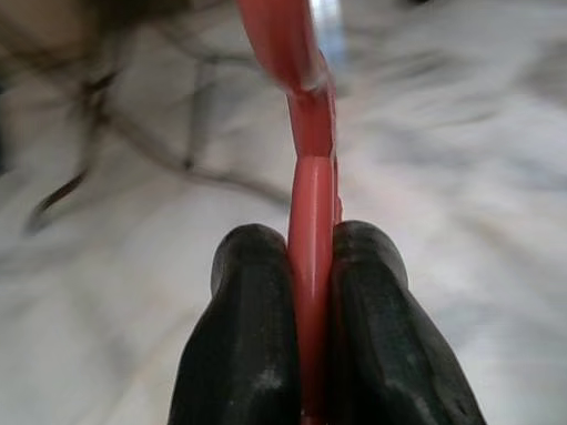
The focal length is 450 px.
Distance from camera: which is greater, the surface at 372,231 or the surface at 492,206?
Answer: The surface at 492,206
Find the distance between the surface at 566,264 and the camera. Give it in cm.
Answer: 83.0 centimeters
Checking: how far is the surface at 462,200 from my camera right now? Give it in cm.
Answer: 91.6 centimeters
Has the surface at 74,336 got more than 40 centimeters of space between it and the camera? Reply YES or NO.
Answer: YES
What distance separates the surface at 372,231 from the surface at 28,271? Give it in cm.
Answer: 103.3 centimeters
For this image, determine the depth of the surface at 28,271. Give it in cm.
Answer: 94.4 centimeters
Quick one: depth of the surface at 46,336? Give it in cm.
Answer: 84.4 centimeters
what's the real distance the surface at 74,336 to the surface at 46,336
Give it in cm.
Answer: 6.1 centimeters
